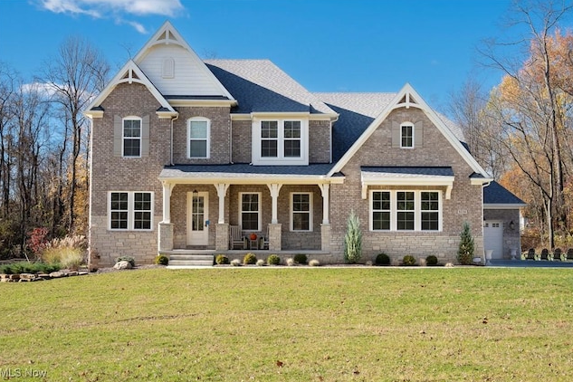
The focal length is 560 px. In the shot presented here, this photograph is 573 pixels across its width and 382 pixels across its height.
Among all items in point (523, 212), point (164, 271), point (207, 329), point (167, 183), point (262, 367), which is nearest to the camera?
point (262, 367)

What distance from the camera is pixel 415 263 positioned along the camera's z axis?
21.6 m

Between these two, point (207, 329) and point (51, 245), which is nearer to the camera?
point (207, 329)

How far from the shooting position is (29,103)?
39.2 metres

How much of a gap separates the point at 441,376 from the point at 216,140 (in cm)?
1770

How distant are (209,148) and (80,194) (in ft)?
66.6

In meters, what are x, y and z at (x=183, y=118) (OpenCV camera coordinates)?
(-4.38, -3.09, 23.81)

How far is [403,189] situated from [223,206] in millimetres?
7158

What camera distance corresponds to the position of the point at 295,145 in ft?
79.1

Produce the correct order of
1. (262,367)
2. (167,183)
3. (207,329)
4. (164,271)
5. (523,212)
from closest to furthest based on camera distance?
(262,367) → (207,329) → (164,271) → (167,183) → (523,212)

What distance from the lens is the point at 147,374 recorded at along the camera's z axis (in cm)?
777

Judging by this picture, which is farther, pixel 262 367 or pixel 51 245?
pixel 51 245

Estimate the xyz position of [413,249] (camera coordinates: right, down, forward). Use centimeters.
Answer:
(494, 228, 2188)

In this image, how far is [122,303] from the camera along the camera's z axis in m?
13.4

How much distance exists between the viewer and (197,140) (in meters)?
23.9

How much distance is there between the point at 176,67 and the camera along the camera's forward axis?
24.0 m

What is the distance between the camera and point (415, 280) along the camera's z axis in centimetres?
1646

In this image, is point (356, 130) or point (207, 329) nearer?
point (207, 329)

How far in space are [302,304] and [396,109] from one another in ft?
38.8

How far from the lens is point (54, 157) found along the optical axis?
43.6 meters

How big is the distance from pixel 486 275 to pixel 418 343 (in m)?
9.03

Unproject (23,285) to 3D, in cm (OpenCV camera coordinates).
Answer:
(-805, 290, 1718)

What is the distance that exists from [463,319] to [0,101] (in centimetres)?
3543
